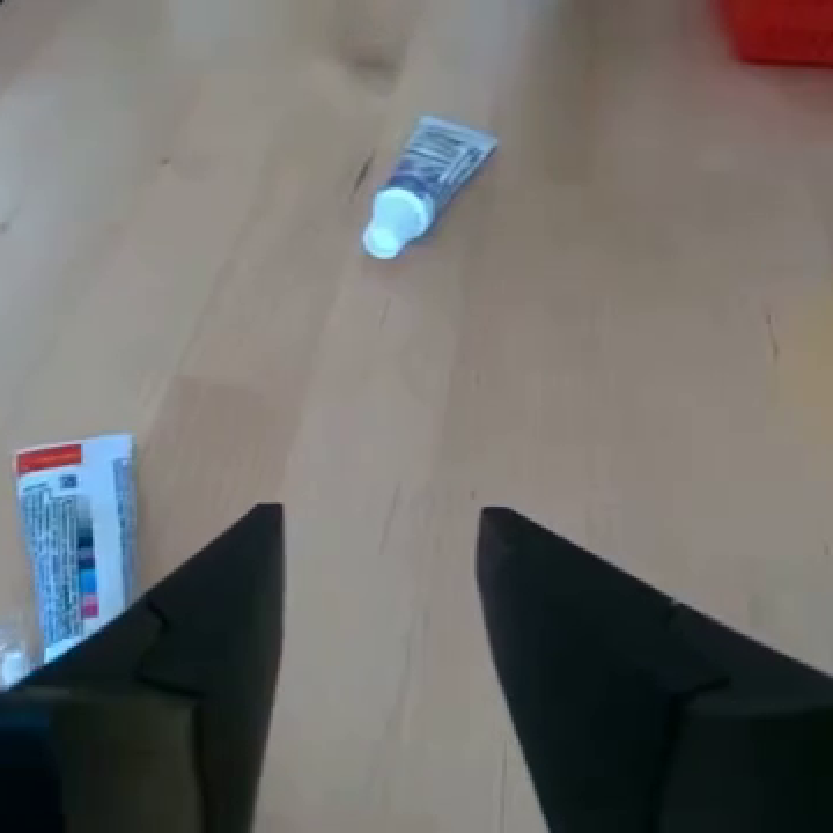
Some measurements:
After rotating the image a quarter turn to the right, would the white mini tube sit above or below the red-and-white sachet located at 75,556?
=> below
For a person facing the camera, which one is on their left, the white mini tube or the red-and-white sachet located at 75,556?
=> the white mini tube
